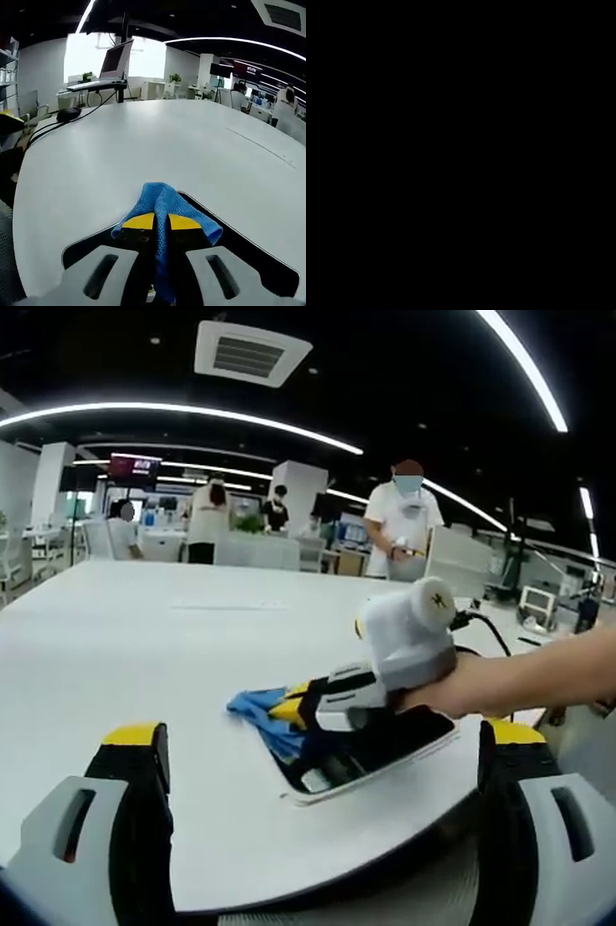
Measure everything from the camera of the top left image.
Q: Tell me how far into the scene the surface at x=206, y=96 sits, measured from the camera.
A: The depth is 380.3 cm.
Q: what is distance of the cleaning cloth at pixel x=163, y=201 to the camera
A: That's 12.3 cm.
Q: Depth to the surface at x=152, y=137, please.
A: That's 30.1 cm.
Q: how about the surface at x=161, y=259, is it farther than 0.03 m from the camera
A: yes
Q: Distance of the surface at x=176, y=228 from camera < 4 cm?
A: no
